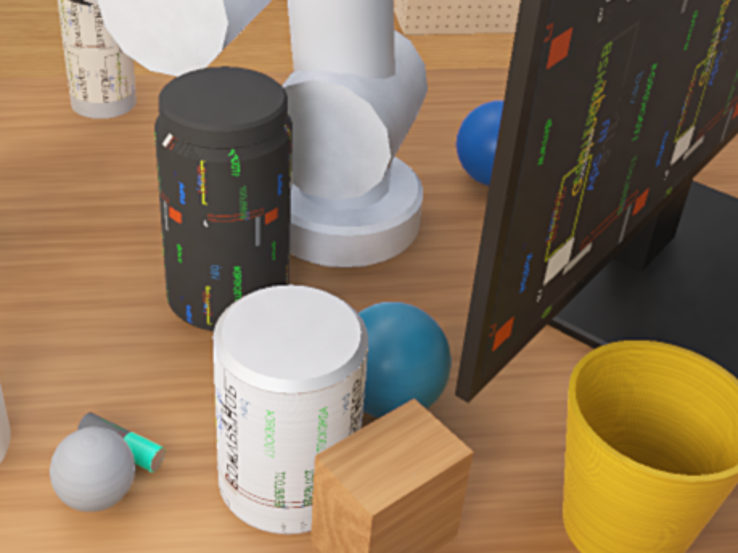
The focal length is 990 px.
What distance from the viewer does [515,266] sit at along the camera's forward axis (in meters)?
0.45

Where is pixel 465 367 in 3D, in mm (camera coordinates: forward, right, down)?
(468, 45, 42)

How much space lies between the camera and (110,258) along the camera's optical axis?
0.68 meters

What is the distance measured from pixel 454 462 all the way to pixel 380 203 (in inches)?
10.09

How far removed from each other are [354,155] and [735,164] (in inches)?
14.39

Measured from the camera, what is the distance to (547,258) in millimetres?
478

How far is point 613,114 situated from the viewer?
465 millimetres

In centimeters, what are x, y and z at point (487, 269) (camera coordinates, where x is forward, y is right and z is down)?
(42.8, 5.1, -0.3)

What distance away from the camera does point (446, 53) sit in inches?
97.40

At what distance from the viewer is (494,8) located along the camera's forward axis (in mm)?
2532

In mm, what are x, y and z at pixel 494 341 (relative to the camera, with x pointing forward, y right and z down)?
(468, 59, 30)

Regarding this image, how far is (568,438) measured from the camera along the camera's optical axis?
490 mm

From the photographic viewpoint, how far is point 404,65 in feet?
2.15

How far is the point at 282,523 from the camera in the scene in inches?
19.74
